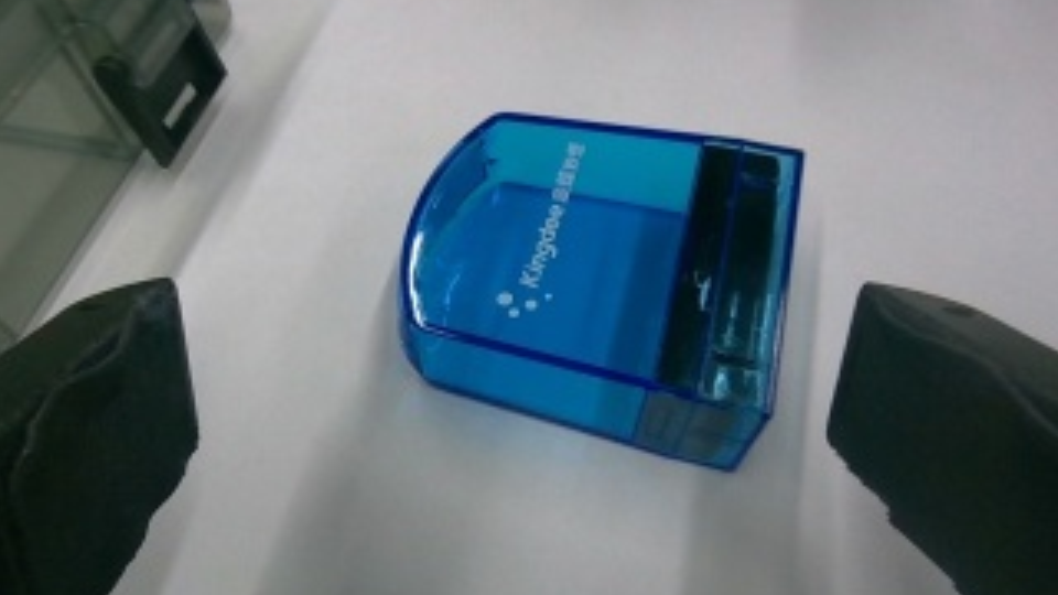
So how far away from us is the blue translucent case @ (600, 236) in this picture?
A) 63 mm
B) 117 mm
B
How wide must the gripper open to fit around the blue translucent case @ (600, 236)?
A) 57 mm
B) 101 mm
A
